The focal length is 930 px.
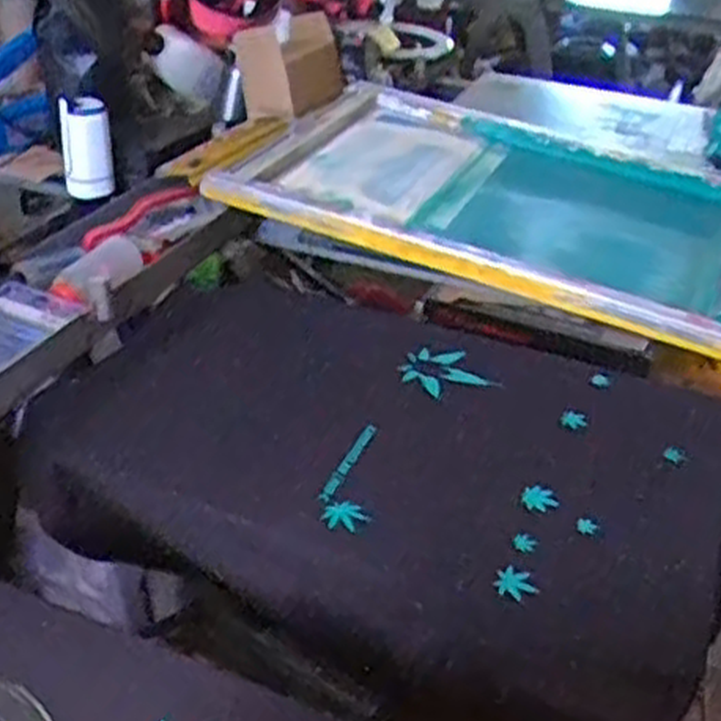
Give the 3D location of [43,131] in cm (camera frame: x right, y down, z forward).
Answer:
(-52.3, -37.8, 153.1)

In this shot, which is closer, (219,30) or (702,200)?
(702,200)

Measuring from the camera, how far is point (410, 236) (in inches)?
47.34

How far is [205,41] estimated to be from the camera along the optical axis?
1819 millimetres

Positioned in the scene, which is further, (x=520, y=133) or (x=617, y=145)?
(x=617, y=145)

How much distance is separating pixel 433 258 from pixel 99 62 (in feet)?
2.31

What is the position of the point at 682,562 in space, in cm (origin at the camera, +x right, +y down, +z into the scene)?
(52.4, 33.0, 152.7)

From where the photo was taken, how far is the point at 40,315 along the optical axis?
1074 mm

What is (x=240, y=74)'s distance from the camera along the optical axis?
5.415 ft

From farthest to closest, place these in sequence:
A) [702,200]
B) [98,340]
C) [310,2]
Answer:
[310,2] > [702,200] > [98,340]

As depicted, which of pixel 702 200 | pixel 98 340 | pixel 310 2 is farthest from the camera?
pixel 310 2

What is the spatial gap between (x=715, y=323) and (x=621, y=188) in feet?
1.70

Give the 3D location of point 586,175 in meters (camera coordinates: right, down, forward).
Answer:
(0.372, -0.305, 1.539)

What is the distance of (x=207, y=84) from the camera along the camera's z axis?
1.76 metres

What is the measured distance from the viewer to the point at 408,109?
1.61 m

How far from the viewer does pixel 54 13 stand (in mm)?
1468

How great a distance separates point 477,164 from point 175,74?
63.5cm

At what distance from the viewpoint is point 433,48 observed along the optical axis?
2023mm

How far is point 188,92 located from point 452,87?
0.62 m

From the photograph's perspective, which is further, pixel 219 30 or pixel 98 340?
pixel 219 30

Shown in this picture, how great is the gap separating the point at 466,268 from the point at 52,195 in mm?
743

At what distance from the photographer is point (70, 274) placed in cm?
111.6

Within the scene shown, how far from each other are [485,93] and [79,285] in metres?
1.24
